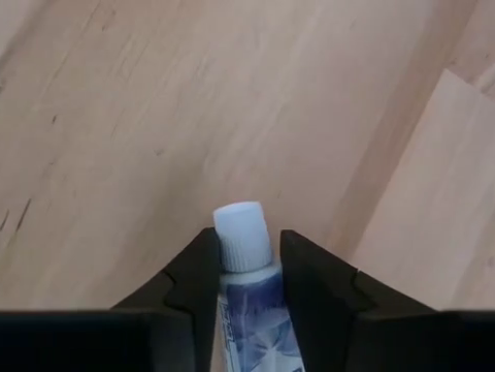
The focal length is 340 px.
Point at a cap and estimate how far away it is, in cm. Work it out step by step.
Location: (245, 251)
Edges: (237, 203), (249, 271)
Size in the image = √((249 - 237)² + (271 - 203)²) = 69 px
Physical size ≈ 2.1 cm
Depth = focal length · physical size / size in the image = 340 · 2.1 / 69 = 10.3 cm
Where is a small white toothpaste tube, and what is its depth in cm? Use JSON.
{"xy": [262, 350], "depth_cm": 10.0}
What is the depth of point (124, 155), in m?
0.114
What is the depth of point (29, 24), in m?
0.109
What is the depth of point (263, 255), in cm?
10.2
